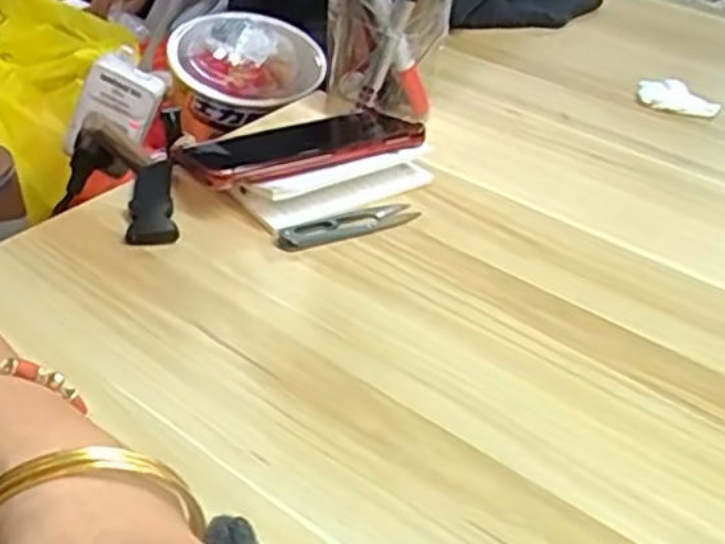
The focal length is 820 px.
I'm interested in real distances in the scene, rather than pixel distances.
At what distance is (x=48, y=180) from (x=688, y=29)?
0.654 meters

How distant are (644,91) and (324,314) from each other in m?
0.432

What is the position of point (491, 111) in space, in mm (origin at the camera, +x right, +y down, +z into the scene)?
(106, -133, 697)

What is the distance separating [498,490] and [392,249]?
0.613 ft

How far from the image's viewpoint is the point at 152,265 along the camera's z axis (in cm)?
48.4

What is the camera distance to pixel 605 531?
1.226 ft

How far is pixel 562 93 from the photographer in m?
0.735

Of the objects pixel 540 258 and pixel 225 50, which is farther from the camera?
pixel 225 50

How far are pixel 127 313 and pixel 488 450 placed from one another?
8.12 inches

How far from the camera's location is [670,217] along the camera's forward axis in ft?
1.965

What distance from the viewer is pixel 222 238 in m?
0.512

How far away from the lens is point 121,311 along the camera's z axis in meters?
0.444

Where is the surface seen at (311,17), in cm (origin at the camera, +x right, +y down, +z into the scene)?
(-5.3, -25.9, 83.5)

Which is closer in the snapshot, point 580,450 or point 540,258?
point 580,450

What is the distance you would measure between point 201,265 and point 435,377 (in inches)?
6.19

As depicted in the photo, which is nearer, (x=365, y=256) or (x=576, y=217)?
(x=365, y=256)

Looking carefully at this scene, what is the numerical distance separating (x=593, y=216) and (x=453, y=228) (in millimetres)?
107

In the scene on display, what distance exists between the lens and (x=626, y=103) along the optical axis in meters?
0.732

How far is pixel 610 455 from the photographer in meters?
0.410

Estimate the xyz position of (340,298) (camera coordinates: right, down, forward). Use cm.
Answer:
(-1.3, 1.6, 47.8)

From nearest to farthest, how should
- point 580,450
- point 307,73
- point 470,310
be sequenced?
point 580,450
point 470,310
point 307,73

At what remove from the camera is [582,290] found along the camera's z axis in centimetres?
51.5

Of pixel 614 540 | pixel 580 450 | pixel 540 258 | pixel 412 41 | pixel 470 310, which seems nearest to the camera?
pixel 614 540
